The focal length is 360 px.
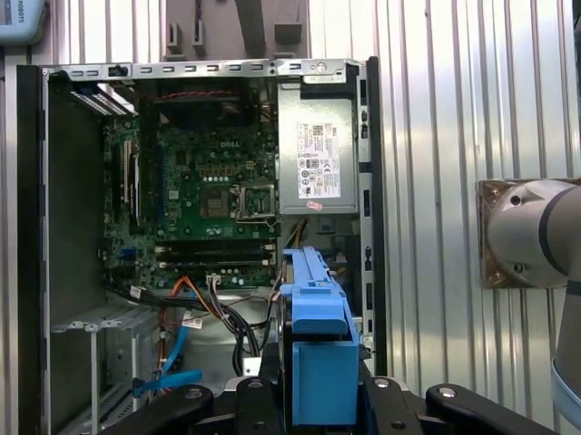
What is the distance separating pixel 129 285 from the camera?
0.447m

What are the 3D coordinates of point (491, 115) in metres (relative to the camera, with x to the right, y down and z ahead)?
(0.302, -0.158, 0.531)

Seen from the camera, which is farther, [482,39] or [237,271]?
[482,39]

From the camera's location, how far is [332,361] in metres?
0.112

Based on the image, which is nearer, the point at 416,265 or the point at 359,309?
the point at 359,309

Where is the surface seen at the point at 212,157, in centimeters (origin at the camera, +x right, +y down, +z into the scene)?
(-10.5, -9.0, 50.2)

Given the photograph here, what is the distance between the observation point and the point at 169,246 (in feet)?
1.634

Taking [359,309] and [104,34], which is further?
[104,34]

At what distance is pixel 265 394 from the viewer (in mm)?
105

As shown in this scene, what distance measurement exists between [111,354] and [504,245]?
1.873ft

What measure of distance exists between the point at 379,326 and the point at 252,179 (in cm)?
26.3

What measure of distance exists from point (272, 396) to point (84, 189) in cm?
43.1

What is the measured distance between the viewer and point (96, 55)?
53.3 cm

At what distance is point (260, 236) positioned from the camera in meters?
0.502

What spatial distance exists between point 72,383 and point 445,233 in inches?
20.38

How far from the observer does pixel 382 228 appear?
1.155ft

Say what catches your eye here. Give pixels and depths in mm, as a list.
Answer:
- blue plastic rails (318, 363): 112 mm

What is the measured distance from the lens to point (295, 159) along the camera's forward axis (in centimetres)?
36.7
